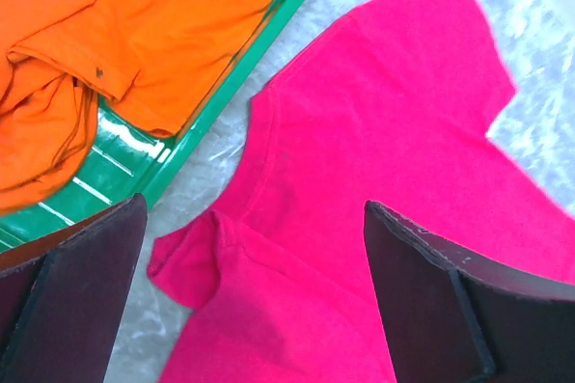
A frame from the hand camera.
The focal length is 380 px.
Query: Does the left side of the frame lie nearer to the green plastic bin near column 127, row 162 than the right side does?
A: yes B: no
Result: A
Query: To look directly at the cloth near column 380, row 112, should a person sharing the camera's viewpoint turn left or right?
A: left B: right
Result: B
